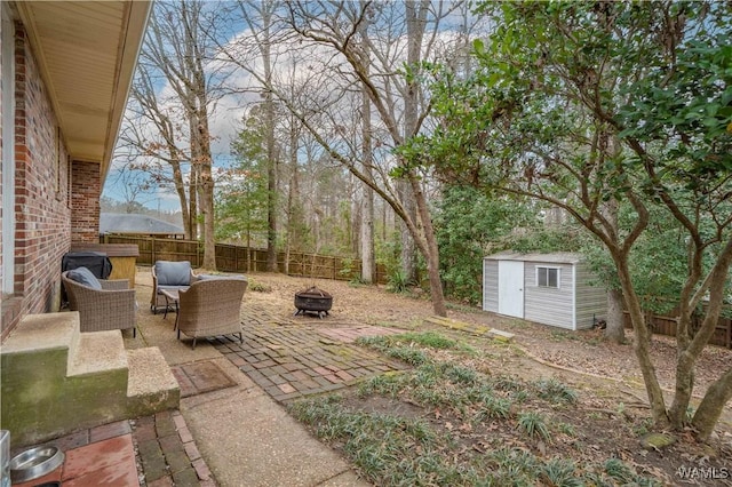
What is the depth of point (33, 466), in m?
1.879
